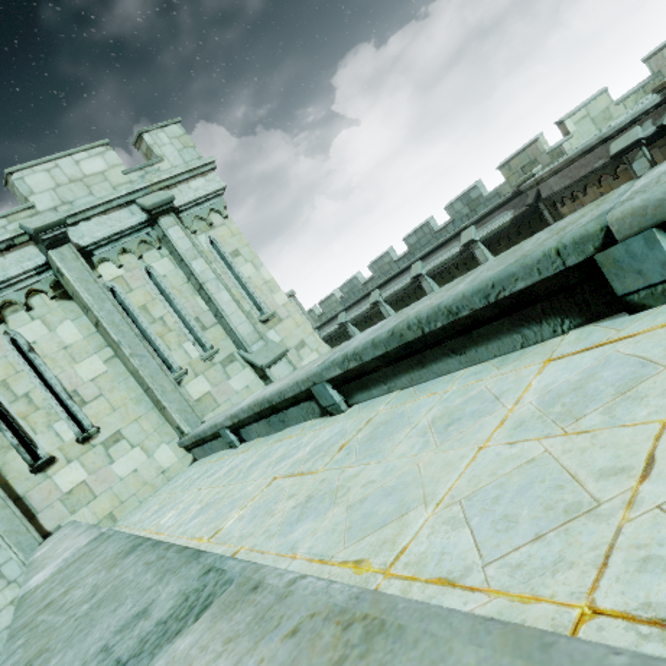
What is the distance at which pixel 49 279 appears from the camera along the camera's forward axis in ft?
31.1

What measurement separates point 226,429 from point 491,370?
208 inches

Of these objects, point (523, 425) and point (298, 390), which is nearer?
point (523, 425)

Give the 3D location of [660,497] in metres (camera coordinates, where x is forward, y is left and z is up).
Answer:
(1.39, -0.97, -0.50)

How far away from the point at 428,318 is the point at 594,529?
2313mm

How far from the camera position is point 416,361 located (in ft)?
13.3

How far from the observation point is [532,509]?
168cm

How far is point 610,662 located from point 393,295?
91.4 ft

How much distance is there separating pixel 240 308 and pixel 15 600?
7385 mm

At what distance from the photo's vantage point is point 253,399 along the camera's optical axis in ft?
22.0

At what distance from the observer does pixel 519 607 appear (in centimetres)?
130

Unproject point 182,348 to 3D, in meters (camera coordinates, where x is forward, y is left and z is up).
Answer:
(10.57, 3.51, -0.40)

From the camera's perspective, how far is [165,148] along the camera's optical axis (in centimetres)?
1186

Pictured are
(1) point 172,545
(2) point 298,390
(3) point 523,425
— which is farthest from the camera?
(2) point 298,390

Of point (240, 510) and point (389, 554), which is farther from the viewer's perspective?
point (240, 510)

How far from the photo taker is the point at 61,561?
364cm

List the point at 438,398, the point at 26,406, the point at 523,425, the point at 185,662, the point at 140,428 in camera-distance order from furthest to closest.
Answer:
the point at 140,428
the point at 26,406
the point at 438,398
the point at 523,425
the point at 185,662

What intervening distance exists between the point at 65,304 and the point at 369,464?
29.1 feet

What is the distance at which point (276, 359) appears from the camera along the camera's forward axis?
11.1 meters

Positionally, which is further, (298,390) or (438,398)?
(298,390)

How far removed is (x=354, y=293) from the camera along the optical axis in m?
35.6

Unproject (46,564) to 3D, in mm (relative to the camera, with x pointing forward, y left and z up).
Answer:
(4127, 2800, -2259)

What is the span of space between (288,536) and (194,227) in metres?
10.3
